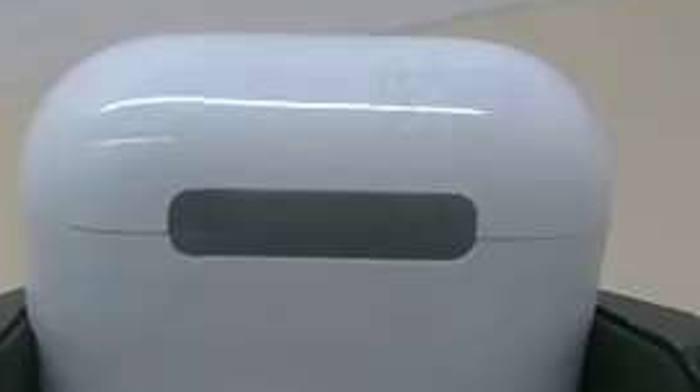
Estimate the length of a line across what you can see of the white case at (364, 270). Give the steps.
Physical span ~ 4.7 cm
Edges: (29, 270), (597, 270)
Apparent span = 597 - 29 = 568 px
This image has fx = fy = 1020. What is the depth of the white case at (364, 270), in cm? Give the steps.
Depth = focal length * physical span / apparent span = 1020 * 4.7 / 568 = 8.4 cm
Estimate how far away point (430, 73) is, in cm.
8.2
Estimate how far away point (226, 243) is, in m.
0.08
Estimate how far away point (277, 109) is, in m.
0.08
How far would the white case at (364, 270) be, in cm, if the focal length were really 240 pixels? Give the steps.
Depth = focal length * physical span / apparent span = 240 * 4.7 / 568 = 2.0 cm
